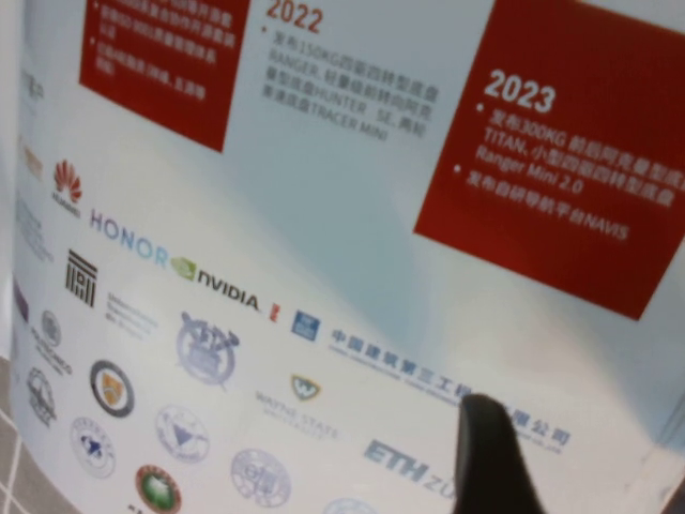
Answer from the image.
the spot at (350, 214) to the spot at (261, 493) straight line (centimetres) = 7.8
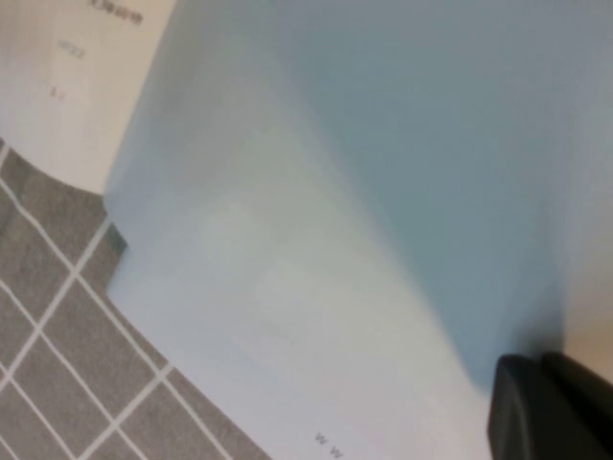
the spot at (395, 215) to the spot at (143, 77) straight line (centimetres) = 6.8
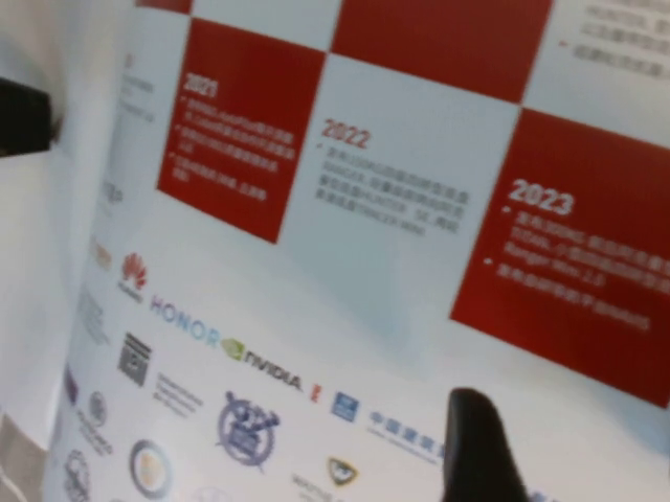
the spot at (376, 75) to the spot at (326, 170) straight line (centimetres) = 2.4
